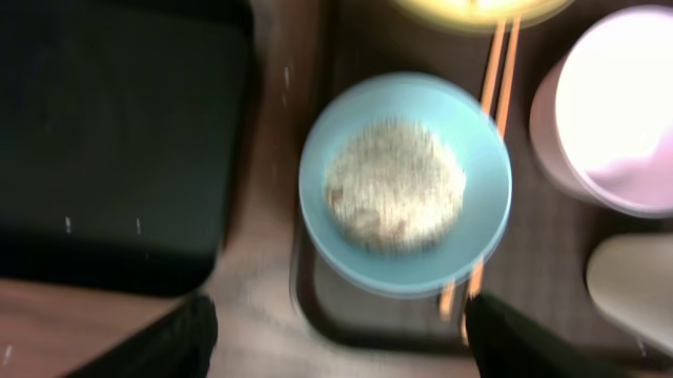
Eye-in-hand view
How far off is the blue bowl near (x=419, y=98) from the fingertips in each gripper direction?
Answer: 5.5 cm to the right, 2.6 cm up, 16.5 cm forward
